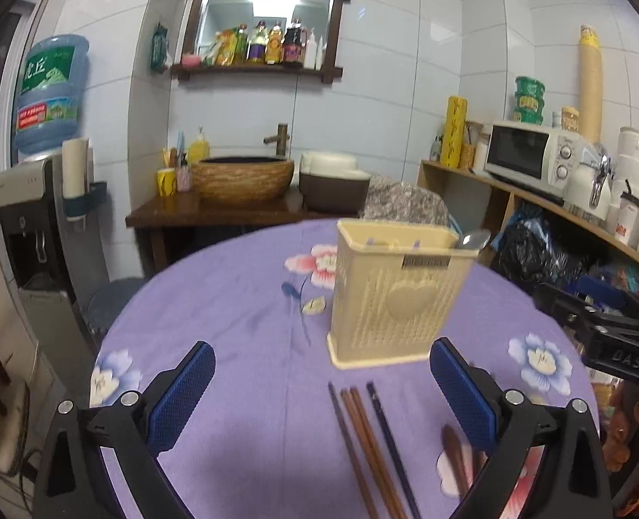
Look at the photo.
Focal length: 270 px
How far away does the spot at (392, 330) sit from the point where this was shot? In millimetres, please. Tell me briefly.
Relative to the camera, the spot at (392, 330) sits at a depth of 276 millimetres.
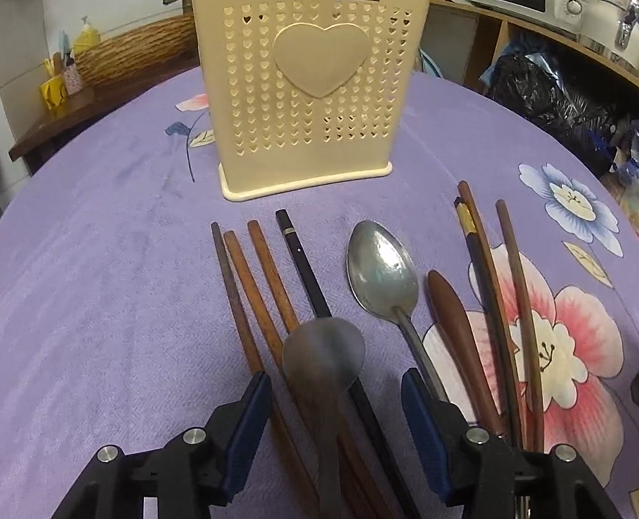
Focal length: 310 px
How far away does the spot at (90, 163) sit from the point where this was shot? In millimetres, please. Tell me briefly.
Relative to the camera, the spot at (90, 163) sits at a depth of 272 millimetres.
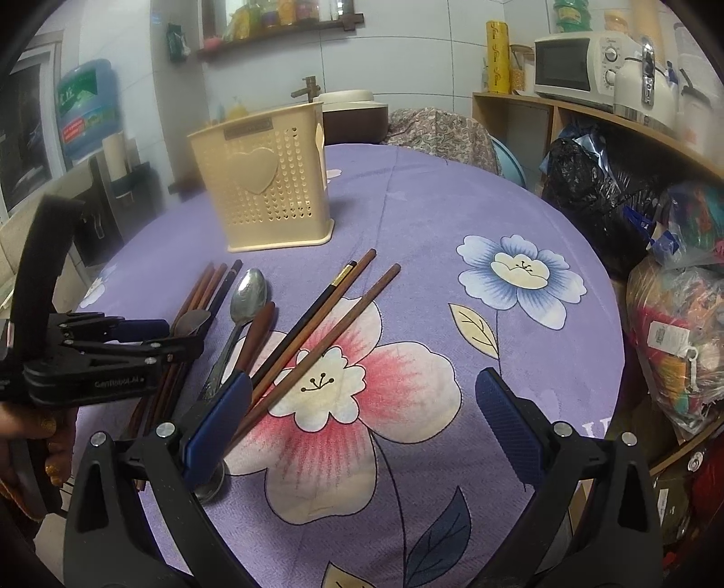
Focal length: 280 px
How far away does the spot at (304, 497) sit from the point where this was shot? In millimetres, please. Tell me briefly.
Relative to the camera, the spot at (304, 497) sits at a depth of 115 millimetres.
